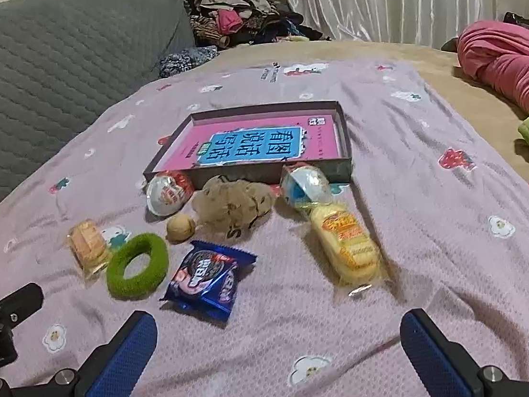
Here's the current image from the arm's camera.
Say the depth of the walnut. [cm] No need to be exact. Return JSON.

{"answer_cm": 31}

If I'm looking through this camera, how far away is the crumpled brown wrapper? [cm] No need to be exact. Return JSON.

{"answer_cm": 29}

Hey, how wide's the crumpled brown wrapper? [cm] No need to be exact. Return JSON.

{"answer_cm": 8}

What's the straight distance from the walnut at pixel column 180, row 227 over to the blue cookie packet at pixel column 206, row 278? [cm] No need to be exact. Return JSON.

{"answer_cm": 10}

